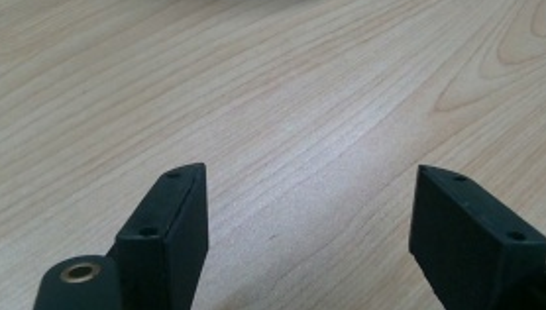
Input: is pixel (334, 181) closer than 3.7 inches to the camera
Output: No
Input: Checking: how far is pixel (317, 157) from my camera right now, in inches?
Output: 6.0 inches
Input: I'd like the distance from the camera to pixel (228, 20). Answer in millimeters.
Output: 199 millimeters
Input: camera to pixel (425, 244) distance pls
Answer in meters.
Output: 0.094 meters
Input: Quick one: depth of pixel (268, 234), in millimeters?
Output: 133 millimeters
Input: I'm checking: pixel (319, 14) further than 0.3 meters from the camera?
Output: No
